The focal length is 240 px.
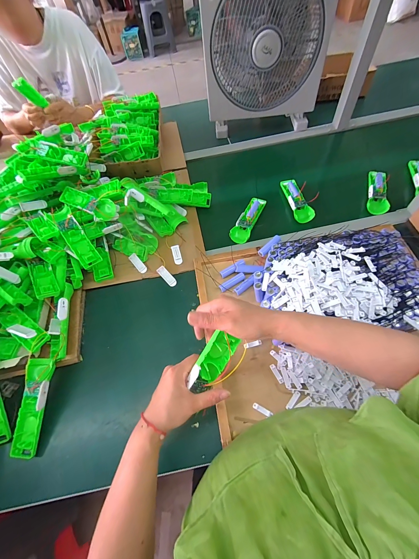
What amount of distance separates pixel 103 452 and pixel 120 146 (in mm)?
787

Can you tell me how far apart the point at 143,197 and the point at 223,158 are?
21.41 inches

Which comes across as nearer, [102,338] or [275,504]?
[275,504]

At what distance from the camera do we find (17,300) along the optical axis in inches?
18.69

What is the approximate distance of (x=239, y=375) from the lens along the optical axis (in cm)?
46.7

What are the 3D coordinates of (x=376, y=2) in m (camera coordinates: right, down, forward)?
(0.437, -0.723, 0.625)

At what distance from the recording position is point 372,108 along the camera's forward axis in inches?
55.84

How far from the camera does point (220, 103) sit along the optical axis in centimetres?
84.2

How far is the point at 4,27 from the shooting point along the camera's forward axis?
0.792m

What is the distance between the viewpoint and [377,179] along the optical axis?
67.6 centimetres

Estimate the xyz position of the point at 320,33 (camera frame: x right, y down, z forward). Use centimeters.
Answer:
(33.2, -73.3, 71.2)

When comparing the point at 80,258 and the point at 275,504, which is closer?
the point at 275,504

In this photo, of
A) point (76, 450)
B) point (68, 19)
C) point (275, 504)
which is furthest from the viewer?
point (68, 19)

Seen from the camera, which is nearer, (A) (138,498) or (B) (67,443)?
(A) (138,498)

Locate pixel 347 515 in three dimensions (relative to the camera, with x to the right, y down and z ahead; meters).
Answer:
(0.108, 0.183, 0.186)

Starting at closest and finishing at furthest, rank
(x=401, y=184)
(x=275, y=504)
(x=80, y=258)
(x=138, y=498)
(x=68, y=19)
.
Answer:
(x=275, y=504), (x=138, y=498), (x=80, y=258), (x=401, y=184), (x=68, y=19)

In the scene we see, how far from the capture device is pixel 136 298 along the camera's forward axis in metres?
0.574

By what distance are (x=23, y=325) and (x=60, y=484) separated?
296 mm

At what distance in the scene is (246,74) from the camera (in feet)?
2.515

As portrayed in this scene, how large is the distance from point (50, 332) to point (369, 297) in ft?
2.033

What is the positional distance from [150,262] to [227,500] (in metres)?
0.480

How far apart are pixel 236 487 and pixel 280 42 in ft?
3.382

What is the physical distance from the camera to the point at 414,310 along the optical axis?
1.439 ft
